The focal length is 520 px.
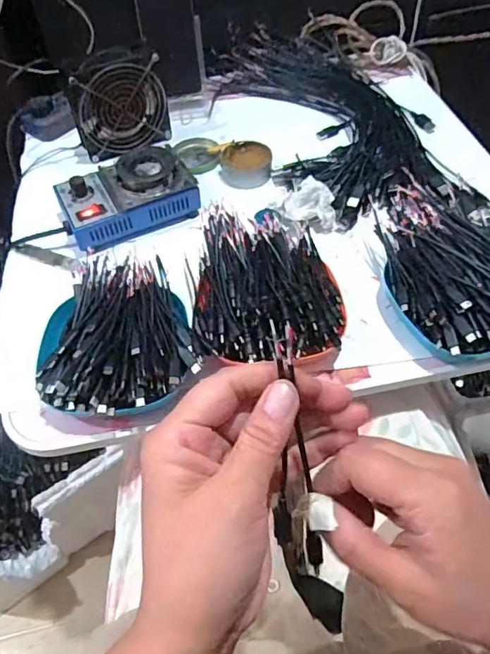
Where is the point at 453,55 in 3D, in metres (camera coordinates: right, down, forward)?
(0.422, -0.550, 1.062)

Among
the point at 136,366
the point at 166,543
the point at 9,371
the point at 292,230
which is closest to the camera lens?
the point at 166,543

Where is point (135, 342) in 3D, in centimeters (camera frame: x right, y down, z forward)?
(-9.6, 1.4, 44.7)

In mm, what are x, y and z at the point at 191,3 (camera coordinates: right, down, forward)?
(-73, -439, 702)

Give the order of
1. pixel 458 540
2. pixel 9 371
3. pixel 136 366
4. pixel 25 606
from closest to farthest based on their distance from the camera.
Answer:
1. pixel 458 540
2. pixel 136 366
3. pixel 9 371
4. pixel 25 606

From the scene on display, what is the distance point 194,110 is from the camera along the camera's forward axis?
0.745 metres

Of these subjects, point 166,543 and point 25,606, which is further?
point 25,606

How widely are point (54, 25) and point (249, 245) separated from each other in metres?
0.461

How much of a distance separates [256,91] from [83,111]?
0.271 metres

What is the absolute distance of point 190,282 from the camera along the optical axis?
20.27 inches

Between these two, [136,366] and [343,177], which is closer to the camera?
[136,366]

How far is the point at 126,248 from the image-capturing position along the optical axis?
531 millimetres

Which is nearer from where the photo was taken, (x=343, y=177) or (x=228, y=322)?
(x=228, y=322)

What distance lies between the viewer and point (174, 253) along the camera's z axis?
1.767 ft

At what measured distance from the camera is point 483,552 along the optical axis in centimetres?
23.8

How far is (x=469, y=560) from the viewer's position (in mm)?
237

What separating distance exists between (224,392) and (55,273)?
390 millimetres

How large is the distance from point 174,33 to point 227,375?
644mm

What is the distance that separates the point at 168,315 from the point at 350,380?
0.177 meters

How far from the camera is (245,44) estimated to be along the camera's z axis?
0.783 metres

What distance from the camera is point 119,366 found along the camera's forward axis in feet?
1.396

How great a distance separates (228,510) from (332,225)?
436 millimetres

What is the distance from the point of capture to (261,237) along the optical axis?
51.9cm
